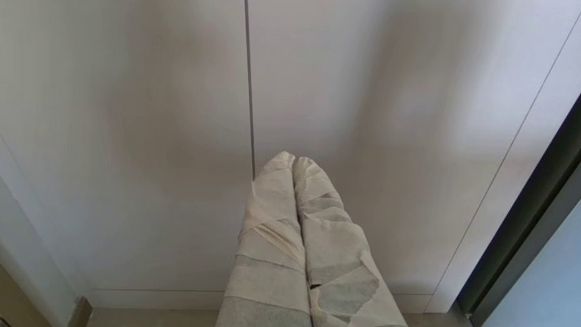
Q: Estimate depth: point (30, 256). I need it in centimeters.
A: Approximately 80.0cm.
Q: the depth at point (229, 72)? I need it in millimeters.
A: 622mm or so.
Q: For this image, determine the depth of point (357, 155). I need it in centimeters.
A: Close to 74.1cm.
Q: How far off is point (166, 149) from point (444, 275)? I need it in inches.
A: Around 29.2in, point to point.
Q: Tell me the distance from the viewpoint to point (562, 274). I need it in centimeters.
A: 88.2cm or so.
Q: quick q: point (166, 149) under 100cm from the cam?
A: yes
